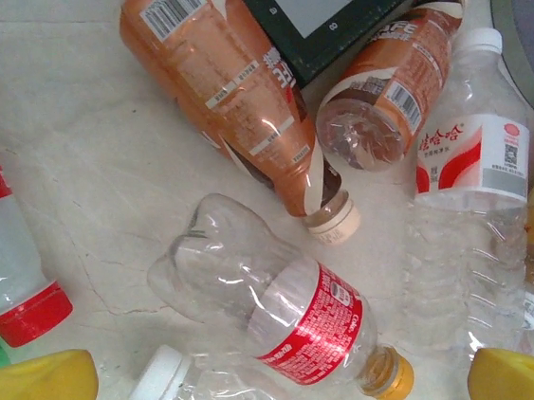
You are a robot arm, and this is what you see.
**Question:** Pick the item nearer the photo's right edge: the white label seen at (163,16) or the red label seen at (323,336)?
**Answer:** The red label.

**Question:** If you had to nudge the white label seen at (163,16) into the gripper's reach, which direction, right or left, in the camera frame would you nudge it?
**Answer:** Right.

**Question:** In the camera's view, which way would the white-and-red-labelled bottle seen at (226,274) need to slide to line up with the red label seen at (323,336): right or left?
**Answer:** Right.

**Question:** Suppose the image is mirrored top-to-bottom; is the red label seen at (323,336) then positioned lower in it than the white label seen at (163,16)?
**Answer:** No.

